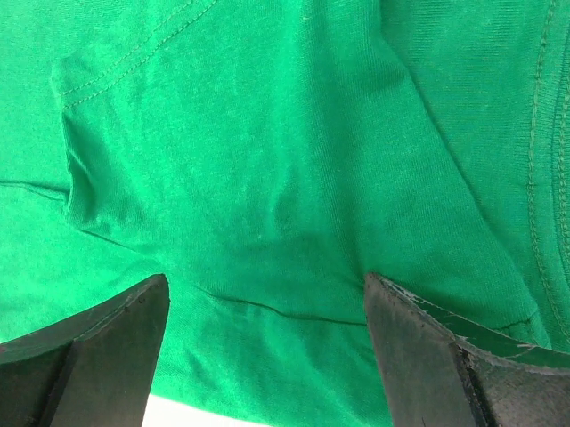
Input: please estimate depth for pixel (342,51)
[centimeters] Return JSON.
Output: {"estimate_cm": 13.2}
Input: Tell me the distance from the camera to pixel (45,342). [centimeters] Return JSON.
Output: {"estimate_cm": 7.6}
Input: What's the depth of pixel (432,31) in this frame? [centimeters] Return JSON.
Output: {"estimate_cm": 12.6}
Input: Pixel (375,37) from pixel (45,342), distance? [centimeters] Return JSON.
Output: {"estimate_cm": 12.7}
